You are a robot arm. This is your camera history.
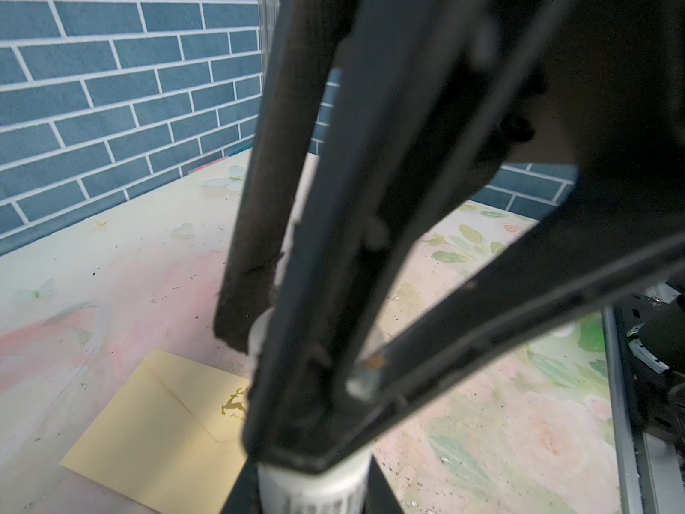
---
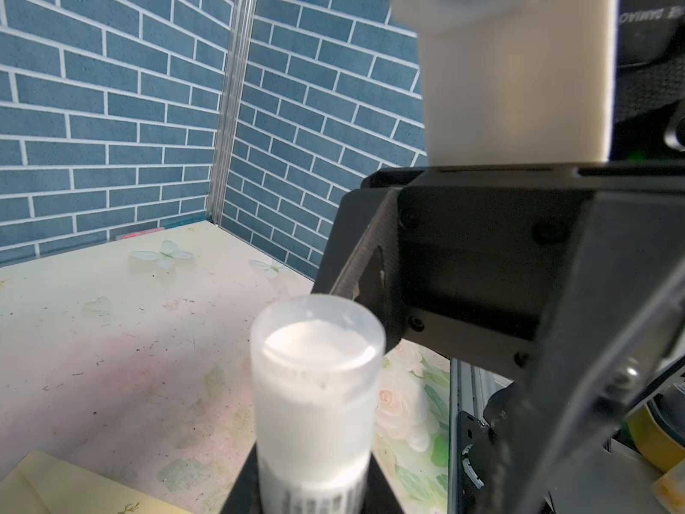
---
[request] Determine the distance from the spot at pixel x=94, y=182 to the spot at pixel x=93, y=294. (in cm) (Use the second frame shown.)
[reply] around 22 cm
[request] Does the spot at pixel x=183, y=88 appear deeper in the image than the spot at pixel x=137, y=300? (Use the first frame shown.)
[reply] yep
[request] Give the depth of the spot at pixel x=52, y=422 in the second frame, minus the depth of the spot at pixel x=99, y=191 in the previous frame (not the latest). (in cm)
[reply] -22 cm
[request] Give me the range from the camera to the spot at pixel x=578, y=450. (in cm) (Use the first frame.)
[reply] around 26 cm
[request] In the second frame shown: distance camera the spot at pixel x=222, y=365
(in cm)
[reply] around 40 cm
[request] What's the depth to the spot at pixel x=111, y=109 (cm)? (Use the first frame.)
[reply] around 46 cm
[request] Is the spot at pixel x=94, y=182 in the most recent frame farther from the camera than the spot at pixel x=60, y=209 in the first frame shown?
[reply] yep
